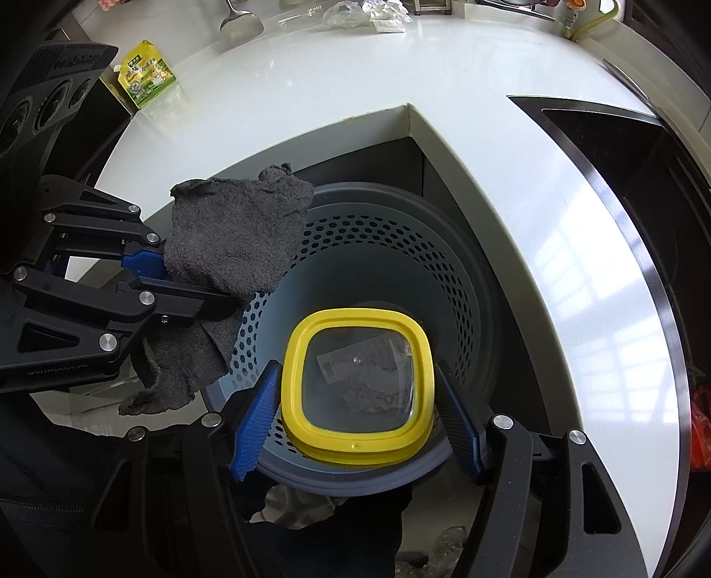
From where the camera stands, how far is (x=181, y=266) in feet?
0.349

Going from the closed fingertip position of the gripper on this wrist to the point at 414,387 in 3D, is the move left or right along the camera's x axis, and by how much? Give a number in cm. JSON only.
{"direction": "right", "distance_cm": 2.1}

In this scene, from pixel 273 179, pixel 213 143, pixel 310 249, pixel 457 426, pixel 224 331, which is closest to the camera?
pixel 457 426

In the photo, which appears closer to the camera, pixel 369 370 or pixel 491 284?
pixel 369 370

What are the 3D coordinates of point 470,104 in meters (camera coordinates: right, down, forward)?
(0.092, -0.162, 0.165)

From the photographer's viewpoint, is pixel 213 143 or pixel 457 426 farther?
pixel 213 143

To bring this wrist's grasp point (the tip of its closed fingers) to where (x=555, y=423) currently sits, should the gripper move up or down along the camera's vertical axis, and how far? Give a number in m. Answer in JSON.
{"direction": "down", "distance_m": 0.033}

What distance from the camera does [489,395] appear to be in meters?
0.167

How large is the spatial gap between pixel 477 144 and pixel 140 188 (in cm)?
33.8

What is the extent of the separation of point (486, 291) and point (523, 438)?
0.448 feet

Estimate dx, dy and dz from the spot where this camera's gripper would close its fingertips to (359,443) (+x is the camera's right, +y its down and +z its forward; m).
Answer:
(0.000, 0.015, -0.038)

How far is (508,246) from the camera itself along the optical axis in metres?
0.131

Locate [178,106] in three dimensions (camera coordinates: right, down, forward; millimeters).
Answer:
(-296, -325, 288)

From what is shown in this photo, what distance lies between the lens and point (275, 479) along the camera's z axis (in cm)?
17.5

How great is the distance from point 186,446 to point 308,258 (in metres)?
0.282

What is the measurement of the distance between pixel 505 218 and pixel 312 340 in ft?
0.393

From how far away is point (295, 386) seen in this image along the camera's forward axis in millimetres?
105

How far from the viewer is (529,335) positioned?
134mm

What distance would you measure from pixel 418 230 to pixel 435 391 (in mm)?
174

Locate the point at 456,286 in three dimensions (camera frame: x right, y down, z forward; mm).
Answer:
(91, -16, 242)

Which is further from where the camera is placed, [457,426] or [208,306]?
[208,306]

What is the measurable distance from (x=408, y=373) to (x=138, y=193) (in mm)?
323

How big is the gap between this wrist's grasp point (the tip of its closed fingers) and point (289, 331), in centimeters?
27.0

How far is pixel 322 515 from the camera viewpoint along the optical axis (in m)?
0.652

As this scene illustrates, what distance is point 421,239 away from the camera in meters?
0.249

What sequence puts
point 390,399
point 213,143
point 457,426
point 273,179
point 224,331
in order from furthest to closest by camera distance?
point 213,143, point 273,179, point 224,331, point 390,399, point 457,426

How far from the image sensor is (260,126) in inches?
7.76
